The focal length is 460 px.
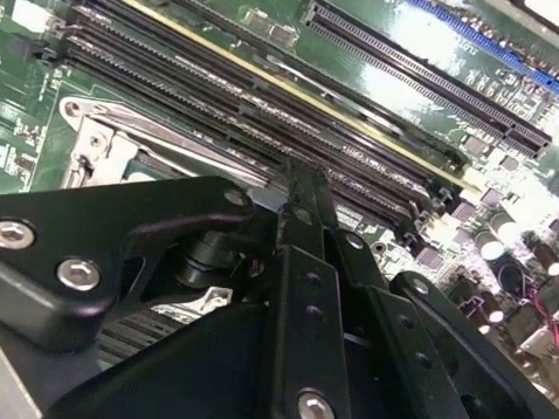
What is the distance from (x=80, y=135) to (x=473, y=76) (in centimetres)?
13.8

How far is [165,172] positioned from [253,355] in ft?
0.349

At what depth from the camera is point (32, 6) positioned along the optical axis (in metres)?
0.132

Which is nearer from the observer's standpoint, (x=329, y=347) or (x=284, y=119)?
(x=329, y=347)

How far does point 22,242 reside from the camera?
0.069 m

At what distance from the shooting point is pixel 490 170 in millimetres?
170

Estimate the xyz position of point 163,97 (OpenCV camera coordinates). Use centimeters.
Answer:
(-4.0, -3.9, 15.9)

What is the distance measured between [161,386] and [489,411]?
71 millimetres

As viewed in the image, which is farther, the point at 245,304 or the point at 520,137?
the point at 520,137

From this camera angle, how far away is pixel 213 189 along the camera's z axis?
110mm

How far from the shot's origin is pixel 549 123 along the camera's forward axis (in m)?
0.161

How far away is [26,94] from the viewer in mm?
163

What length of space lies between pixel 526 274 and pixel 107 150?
0.163m

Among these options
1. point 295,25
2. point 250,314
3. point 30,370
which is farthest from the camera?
point 295,25

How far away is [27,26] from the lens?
5.28 inches

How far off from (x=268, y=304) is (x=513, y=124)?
11.0 cm

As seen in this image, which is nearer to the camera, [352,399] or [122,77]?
[352,399]

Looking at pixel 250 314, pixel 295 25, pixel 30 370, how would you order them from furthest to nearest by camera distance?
1. pixel 295 25
2. pixel 250 314
3. pixel 30 370

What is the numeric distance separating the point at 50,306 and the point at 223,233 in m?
0.047

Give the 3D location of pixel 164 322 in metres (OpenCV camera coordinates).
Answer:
(-0.052, 0.051, 0.207)

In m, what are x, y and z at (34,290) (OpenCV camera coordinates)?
(-0.034, 0.011, 0.063)

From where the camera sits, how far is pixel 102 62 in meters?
0.154

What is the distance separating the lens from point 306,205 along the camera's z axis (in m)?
0.132
